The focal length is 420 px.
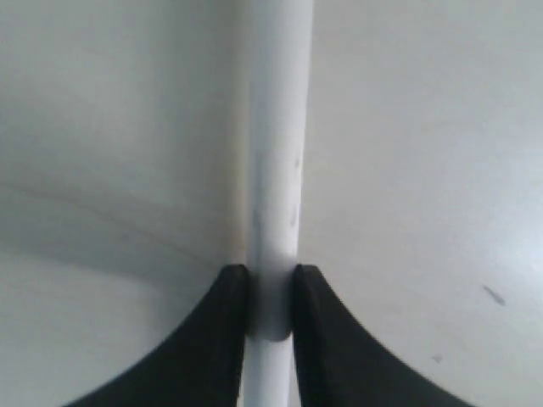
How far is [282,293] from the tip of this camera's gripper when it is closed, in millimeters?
5

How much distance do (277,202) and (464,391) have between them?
0.117 m

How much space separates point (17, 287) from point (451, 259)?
136 mm

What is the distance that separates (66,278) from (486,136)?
0.133m

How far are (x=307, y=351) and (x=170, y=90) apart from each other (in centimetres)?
7.2

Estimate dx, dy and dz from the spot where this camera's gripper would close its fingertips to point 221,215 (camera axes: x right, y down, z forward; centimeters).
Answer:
(-1.6, -2.3, 0.5)

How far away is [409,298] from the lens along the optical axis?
145 mm

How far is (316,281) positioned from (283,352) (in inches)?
1.60

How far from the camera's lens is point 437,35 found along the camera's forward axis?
0.114 meters

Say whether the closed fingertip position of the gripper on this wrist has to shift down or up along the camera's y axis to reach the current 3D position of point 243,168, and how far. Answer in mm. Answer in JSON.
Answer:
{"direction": "up", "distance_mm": 37}

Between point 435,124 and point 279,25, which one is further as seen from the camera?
point 435,124

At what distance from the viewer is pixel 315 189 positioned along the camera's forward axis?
0.412 ft

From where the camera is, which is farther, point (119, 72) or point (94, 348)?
point (94, 348)

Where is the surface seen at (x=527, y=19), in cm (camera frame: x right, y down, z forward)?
(7.1, -4.5, 11.6)

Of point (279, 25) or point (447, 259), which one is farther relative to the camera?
point (447, 259)

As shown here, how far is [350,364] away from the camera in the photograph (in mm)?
71

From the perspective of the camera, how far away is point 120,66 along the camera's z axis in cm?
10.6

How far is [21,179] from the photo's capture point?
0.113m

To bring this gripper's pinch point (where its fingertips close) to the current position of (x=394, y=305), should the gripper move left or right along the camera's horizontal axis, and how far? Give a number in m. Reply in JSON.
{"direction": "right", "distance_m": 0.041}

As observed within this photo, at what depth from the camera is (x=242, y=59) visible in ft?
0.360

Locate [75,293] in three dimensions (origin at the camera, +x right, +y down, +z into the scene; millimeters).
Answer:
(-58, 33, 127)

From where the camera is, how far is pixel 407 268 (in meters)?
0.140

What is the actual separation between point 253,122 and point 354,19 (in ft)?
0.123

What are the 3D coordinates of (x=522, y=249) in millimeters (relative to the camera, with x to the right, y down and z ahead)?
(87, 22, 145)

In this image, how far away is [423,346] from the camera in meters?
0.154
